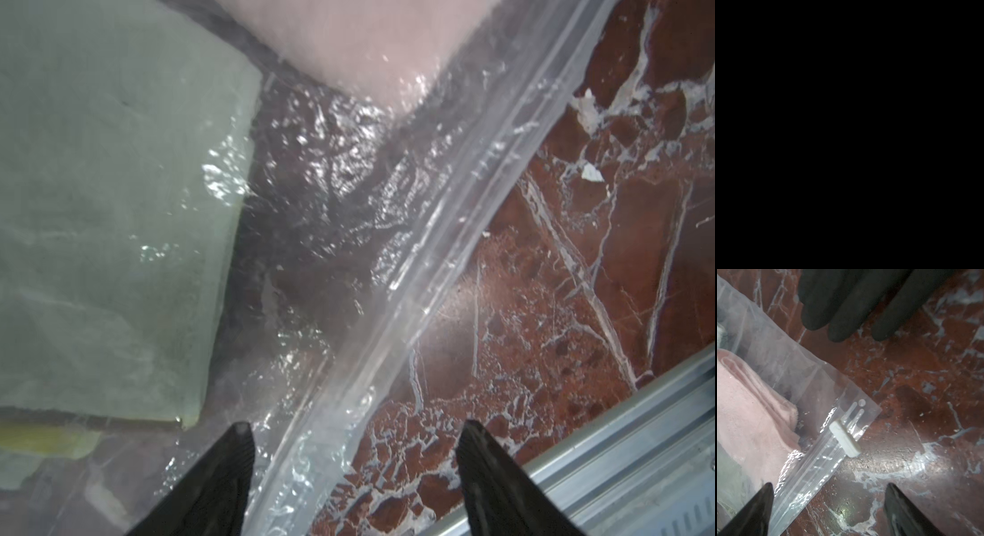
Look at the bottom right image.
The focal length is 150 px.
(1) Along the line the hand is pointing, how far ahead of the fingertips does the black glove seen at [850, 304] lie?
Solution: Something like 0.065 m.
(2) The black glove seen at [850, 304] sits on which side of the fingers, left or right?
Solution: My answer: right.
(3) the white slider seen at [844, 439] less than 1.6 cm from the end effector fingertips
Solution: no
